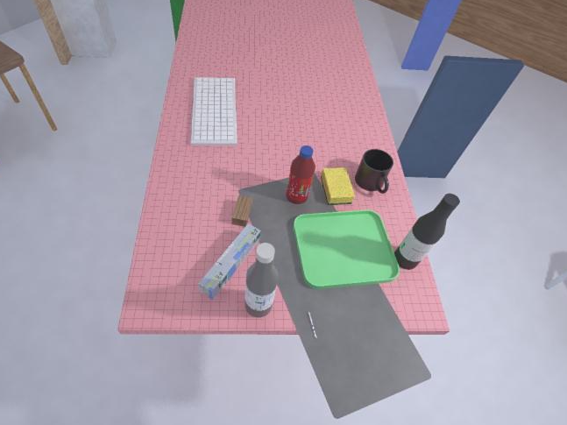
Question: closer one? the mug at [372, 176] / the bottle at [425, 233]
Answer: The bottle.

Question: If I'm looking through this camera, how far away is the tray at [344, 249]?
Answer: ~90.0 centimetres.

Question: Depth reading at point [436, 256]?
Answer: ~197.5 centimetres.

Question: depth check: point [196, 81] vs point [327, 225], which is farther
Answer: Point [196, 81].

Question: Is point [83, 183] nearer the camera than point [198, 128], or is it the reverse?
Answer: Point [198, 128].

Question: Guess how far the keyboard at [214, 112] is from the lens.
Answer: ~112.6 centimetres.

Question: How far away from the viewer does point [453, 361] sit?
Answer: ~165.1 centimetres.

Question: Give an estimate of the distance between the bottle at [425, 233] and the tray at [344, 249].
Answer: ~19.4 centimetres.

